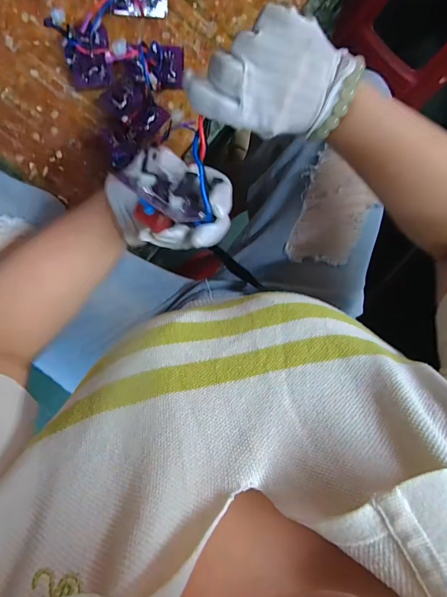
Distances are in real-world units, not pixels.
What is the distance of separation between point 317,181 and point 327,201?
0.030 m

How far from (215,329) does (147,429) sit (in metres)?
0.085

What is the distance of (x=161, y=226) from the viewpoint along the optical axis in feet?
0.944

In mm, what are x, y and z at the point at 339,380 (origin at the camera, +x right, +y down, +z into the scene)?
(72, 51, 218)

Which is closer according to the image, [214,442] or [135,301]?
[214,442]

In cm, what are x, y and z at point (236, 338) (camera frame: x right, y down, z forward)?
(0.9, 2.8, 25.1)

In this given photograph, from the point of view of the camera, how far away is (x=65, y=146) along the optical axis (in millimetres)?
598

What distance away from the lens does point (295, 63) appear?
25.3 cm

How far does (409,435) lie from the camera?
0.182 metres

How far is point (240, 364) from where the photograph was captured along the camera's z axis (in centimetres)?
23.4

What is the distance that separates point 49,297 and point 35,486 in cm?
18.4

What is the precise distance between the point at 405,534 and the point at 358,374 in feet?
0.302

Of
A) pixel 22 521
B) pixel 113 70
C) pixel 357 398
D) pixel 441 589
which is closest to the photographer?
pixel 441 589

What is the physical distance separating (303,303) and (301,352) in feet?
0.165

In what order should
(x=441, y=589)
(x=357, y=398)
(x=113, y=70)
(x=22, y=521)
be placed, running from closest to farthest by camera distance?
(x=441, y=589), (x=22, y=521), (x=357, y=398), (x=113, y=70)

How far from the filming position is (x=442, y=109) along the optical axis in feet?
4.221

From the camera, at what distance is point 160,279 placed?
503 millimetres

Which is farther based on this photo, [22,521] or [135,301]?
[135,301]

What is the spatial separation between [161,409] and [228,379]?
4.4cm

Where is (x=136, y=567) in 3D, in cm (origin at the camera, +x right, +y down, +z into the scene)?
(-3.6, 11.1, 15.1)

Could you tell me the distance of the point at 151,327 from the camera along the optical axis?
262 mm

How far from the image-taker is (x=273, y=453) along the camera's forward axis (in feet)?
0.626

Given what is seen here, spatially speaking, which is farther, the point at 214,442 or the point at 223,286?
the point at 223,286
